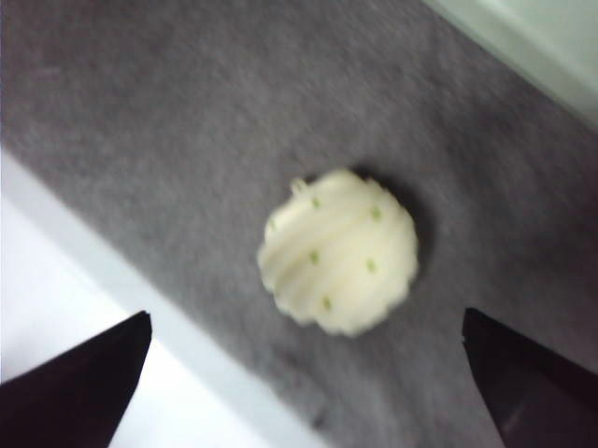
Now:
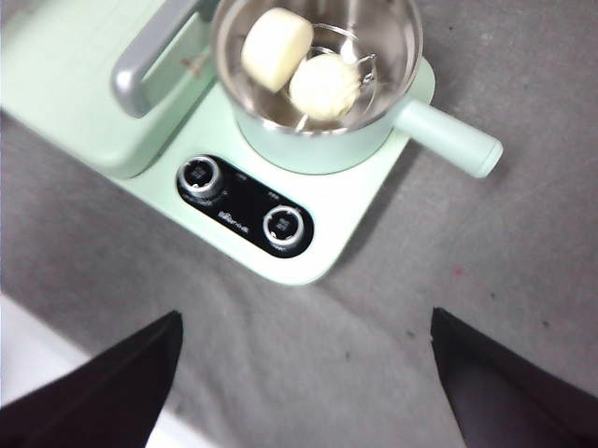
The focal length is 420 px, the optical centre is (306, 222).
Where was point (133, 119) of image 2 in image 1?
out of view
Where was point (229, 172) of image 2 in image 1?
out of view
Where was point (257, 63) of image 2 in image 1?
out of view
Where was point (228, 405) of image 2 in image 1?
[433, 436]
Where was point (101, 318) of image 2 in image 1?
[162, 197]
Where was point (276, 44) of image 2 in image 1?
out of view
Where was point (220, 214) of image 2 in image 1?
out of view
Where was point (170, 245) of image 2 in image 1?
[321, 38]
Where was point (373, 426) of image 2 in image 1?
out of view
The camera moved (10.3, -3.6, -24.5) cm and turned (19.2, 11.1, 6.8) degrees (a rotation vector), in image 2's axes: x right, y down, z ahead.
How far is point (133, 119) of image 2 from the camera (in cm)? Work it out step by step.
Same point in image 1: out of view, so can't triangulate
Depth by eye ≈ 35.9 cm
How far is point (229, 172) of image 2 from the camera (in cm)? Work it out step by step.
Same point in image 1: out of view, so can't triangulate
Depth by eye ≈ 38.0 cm
